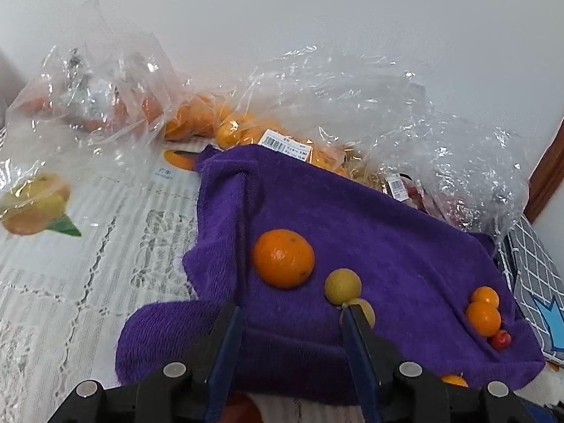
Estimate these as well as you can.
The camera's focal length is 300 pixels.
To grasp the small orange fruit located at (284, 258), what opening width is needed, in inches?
Approximately 1.6 in.
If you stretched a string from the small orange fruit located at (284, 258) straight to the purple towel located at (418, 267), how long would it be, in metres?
0.179 m
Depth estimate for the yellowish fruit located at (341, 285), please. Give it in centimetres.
That's 20.3 cm.
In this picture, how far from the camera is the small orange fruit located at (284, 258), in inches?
Somewhere near 7.5 in.
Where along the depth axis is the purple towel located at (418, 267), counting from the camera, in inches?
Its depth is about 11.9 in.
